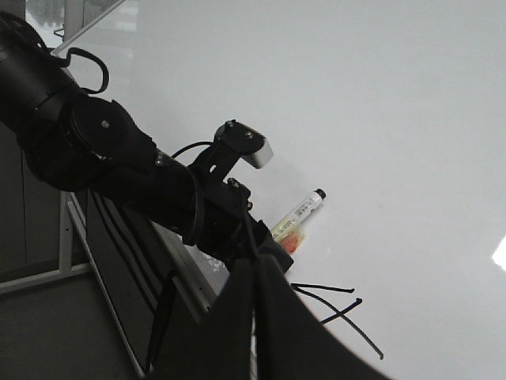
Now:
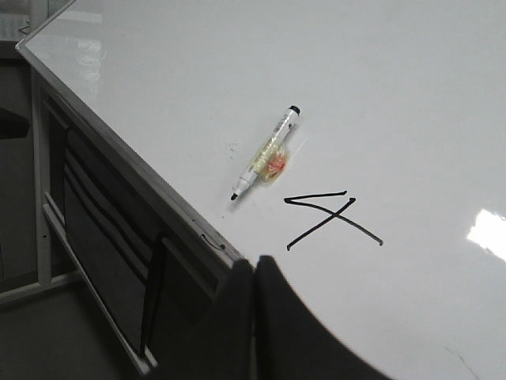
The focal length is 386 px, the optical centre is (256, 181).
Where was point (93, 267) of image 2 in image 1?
[108, 278]
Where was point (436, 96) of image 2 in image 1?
[458, 200]
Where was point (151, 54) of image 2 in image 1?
[178, 90]
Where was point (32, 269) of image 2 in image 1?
[53, 257]
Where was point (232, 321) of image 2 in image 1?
on the gripper
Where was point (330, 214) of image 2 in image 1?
[334, 312]
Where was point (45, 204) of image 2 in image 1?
[69, 201]
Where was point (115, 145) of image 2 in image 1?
hidden
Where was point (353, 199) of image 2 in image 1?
[360, 300]
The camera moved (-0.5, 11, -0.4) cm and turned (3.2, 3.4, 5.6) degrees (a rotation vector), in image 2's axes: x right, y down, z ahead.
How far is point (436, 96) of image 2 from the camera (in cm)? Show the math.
Match in image 1: (458, 200)
Lens distortion: small
With the camera's turn undone = (458, 200) rotated by (-3.2, -3.4, -5.6) degrees = (432, 203)
Shift in y = 203 - 96 = 107 px
Pixels from centre = 203 - 181 = 22 px
Depth = (focal length × move down - pixels from centre × move ahead) / shift = (386 × 11 - 22 × (-0.4)) / 107 = (4246 - (-8.8)) / 107 = 4254.8 / 107 = 39.8 cm
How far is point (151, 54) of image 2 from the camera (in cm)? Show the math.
Match in image 1: (178, 90)
Lens distortion: small
With the camera's turn undone = (178, 90) rotated by (-3.2, -3.4, -5.6) degrees = (147, 120)
Shift in y = 120 - 54 = 66 px
Pixels from centre = 120 - 181 = -61 px
Depth = (focal length × move down - pixels from centre × move ahead) / shift = (386 × 11 - (-61) × (-0.4)) / 66 = (4246 - 24.4) / 66 = 4221.6 / 66 = 64.0 cm
